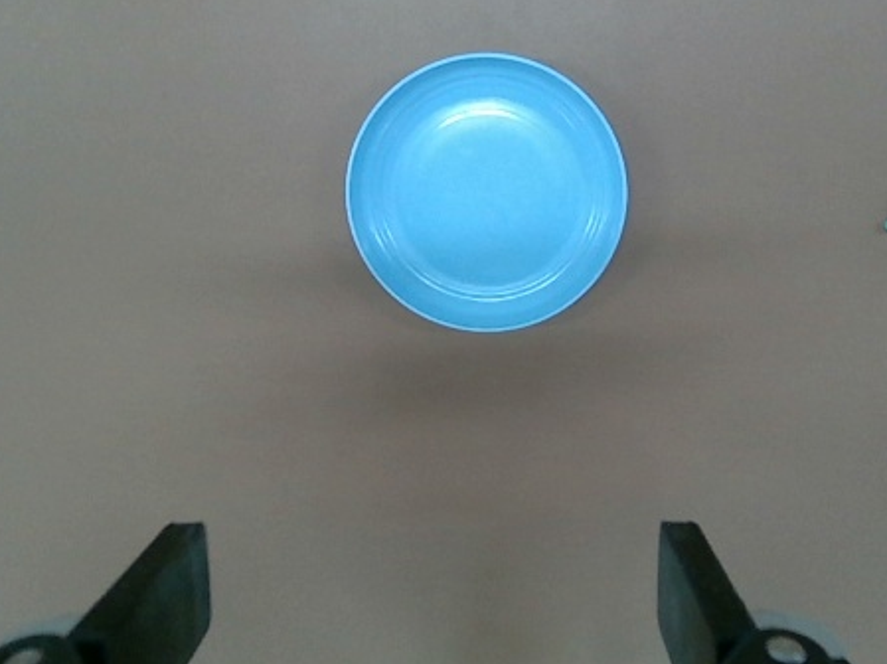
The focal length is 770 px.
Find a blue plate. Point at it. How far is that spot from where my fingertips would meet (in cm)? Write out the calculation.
Where the fingertips would meet: pixel (436, 539), depth ≈ 16.4 cm
Blue plate: pixel (488, 190), depth ≈ 55.4 cm
Forward = object depth − fingertip depth = 55.4 − 16.4 = 39.0 cm
Right of the fingertips ≈ 1.4 cm
Down from the fingertips ≈ -10.5 cm
Total distance = √(forward² + right² + down²) = √(39.0² + 1.4² + (-10.5)²) = 40.4 cm
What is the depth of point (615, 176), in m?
0.54
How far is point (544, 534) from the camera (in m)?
0.62
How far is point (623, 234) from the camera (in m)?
0.57
